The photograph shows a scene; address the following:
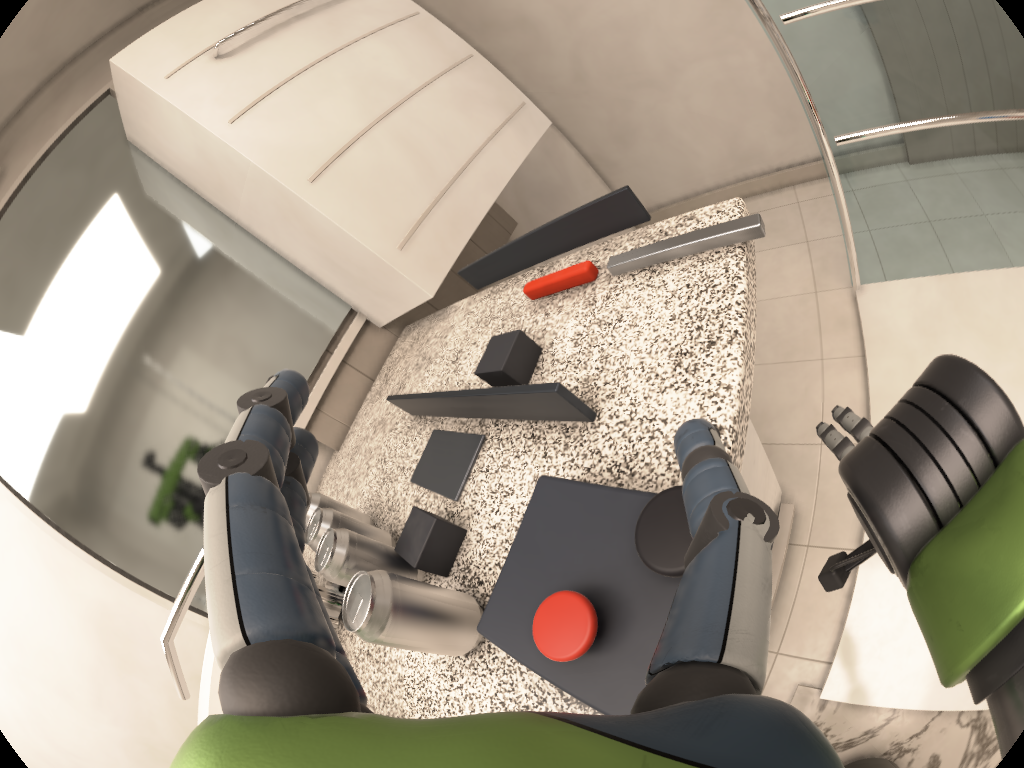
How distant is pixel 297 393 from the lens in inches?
4.15

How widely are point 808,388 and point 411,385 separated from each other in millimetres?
1165

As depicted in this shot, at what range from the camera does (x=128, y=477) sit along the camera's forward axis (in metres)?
0.539

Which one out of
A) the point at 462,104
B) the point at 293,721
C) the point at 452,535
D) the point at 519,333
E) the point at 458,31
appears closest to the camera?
the point at 293,721

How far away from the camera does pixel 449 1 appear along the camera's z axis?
110.1 centimetres

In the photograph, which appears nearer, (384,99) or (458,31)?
(384,99)

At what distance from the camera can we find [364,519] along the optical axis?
21.24 inches

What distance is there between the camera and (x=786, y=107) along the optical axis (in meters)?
1.008

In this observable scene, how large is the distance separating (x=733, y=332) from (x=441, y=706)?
1.451 feet

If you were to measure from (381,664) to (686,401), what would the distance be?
1.514ft

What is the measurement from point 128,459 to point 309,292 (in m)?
0.667

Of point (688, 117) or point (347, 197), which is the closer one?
point (347, 197)

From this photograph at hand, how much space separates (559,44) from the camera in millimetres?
1215

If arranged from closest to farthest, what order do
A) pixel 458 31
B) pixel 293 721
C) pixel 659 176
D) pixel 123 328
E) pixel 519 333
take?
1. pixel 293 721
2. pixel 519 333
3. pixel 123 328
4. pixel 458 31
5. pixel 659 176

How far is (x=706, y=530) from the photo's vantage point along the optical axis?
0.251ft

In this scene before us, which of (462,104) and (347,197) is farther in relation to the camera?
(462,104)

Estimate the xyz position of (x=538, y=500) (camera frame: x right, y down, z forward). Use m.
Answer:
(0.020, 0.090, 0.277)

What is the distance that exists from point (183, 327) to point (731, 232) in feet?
3.577

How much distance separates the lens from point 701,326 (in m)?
0.305

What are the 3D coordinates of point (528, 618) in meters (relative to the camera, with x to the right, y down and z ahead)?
(0.011, 0.160, 0.220)

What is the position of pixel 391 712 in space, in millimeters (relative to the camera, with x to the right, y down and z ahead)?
(-139, 379, 295)

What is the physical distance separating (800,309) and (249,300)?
1.752 meters

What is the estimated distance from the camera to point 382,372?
0.992m
